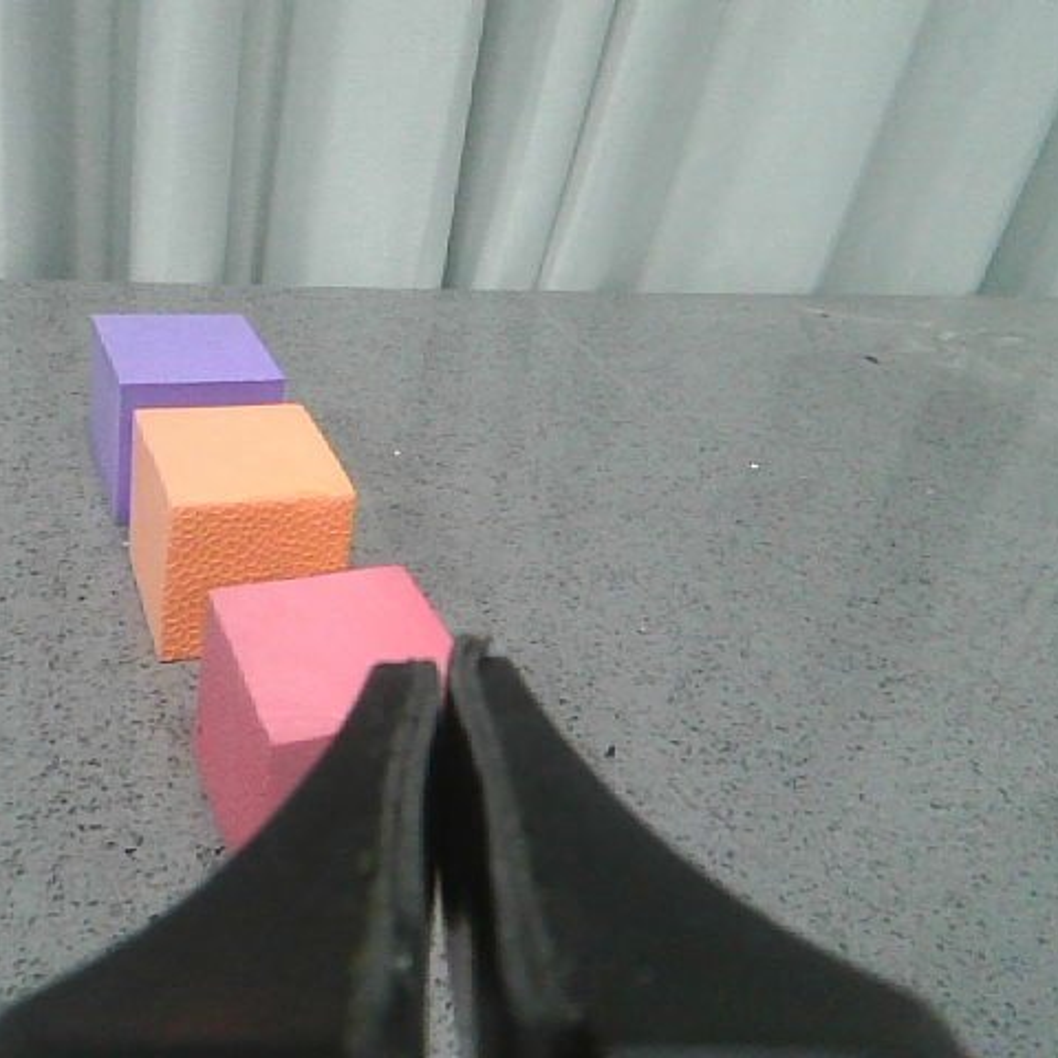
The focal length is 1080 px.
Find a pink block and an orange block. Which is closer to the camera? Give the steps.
Pink block: pixel (292, 649), depth ≈ 27.4 cm
Orange block: pixel (243, 494), depth ≈ 33.1 cm
Comparison: 27.4 < 33.1
Closer to the camera: pink block
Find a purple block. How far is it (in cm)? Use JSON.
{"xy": [155, 362], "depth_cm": 40.0}
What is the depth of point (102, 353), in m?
0.410
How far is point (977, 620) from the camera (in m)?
0.452
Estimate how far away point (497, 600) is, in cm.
40.8
